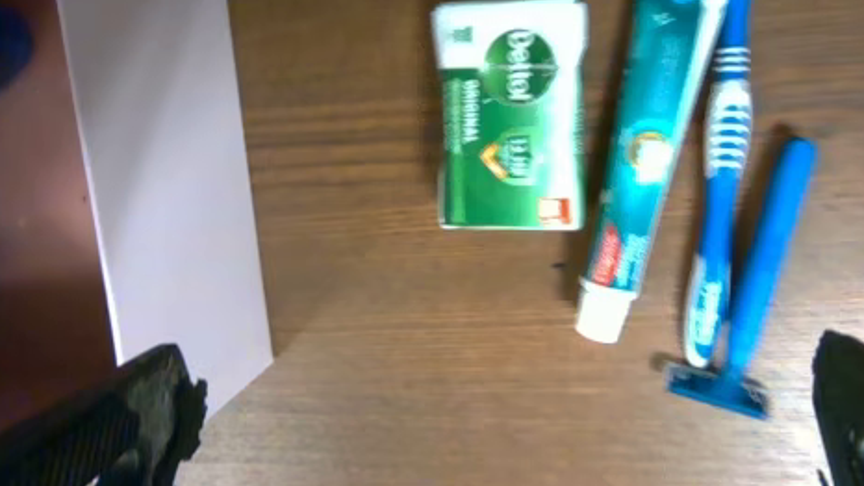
(1) Camera's view: is rightward or leftward the way to push the green Dettol soap bar so it ends up touching the green toothpaste tube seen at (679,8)?
Solution: rightward
(2) If you push the green toothpaste tube sideways from its right side, as seen from the camera, does it move toward the gripper or away from the gripper?
Solution: toward the gripper
